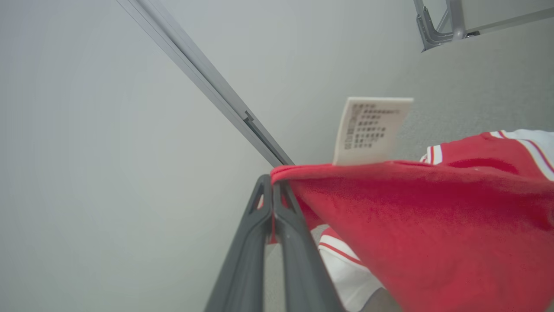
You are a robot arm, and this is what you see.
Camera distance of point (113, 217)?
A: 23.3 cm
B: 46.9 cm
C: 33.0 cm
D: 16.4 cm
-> B
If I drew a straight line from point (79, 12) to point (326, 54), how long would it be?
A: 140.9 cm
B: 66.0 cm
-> B
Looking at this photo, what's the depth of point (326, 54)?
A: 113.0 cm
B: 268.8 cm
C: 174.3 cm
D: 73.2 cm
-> D
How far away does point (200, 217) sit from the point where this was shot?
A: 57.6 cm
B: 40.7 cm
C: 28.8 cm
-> A
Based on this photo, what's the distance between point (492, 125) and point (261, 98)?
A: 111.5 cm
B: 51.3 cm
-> B
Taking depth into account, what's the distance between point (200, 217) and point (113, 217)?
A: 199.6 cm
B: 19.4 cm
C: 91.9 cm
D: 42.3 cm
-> B
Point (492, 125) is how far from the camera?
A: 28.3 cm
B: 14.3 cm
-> A
